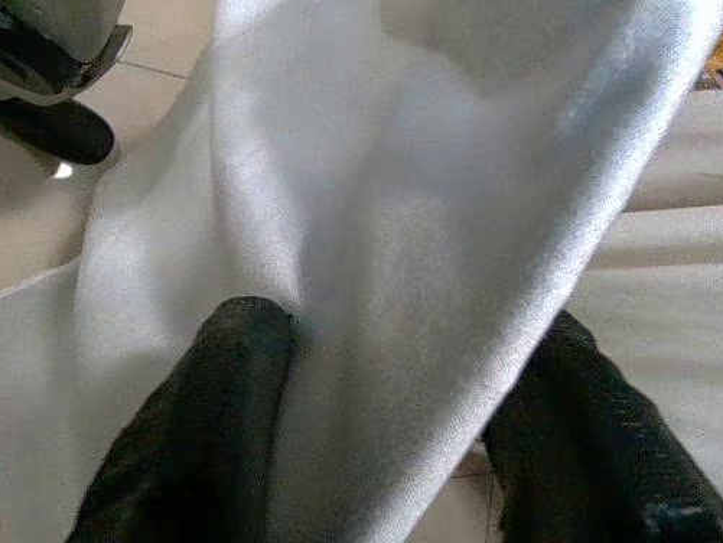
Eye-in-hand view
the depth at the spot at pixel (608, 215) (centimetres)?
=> Roughly 6.3 centimetres.
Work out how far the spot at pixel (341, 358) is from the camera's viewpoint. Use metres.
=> Roughly 0.084 metres.
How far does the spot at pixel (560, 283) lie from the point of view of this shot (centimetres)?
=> Roughly 6.4 centimetres.
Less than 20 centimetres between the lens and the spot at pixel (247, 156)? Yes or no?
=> Yes.
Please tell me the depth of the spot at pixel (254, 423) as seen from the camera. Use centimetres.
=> Roughly 6.9 centimetres.
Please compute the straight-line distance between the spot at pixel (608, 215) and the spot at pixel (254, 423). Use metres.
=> Roughly 0.047 metres.
